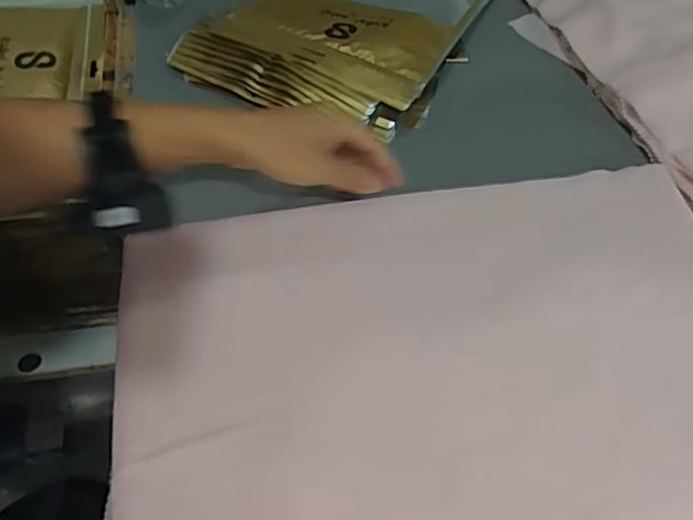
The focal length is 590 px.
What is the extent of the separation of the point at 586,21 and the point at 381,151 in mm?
392

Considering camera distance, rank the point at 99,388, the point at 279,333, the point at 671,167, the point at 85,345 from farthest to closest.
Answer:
the point at 99,388, the point at 85,345, the point at 671,167, the point at 279,333

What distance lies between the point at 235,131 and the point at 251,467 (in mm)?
231

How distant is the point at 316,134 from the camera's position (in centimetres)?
46.0

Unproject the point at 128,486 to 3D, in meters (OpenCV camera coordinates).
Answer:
(-0.137, 0.140, 0.389)

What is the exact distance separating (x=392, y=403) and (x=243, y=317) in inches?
5.18

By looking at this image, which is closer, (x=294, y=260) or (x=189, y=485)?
(x=189, y=485)

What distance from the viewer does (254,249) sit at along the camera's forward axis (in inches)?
19.58

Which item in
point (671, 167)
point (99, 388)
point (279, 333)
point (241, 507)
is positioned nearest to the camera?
point (241, 507)

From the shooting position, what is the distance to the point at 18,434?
1.053m

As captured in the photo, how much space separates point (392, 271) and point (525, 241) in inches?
4.69

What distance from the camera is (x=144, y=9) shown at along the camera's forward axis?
0.763 metres

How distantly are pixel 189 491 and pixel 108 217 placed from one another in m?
0.195

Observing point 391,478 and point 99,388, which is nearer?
point 391,478

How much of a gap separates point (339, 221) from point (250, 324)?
119 millimetres

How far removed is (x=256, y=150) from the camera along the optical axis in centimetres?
44.1

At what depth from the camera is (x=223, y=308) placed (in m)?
0.472

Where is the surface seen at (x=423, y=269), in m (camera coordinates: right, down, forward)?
(0.064, 0.007, 0.495)

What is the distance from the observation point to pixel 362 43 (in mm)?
640

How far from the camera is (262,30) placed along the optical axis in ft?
2.110

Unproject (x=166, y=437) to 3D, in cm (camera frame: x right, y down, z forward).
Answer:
(-11.9, 11.6, 40.8)

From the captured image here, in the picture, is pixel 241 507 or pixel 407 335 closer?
pixel 241 507

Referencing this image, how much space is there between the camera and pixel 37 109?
0.387 metres
